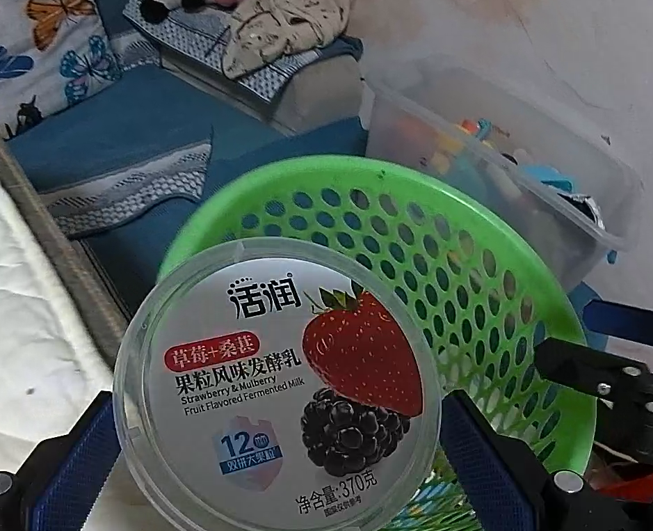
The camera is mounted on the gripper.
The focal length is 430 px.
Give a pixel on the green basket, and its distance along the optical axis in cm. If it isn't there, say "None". [510, 307], 30.3 centimeters
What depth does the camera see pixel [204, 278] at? Approximately 10.8 centimeters.
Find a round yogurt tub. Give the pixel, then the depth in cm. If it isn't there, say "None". [281, 398], 9.8 centimeters
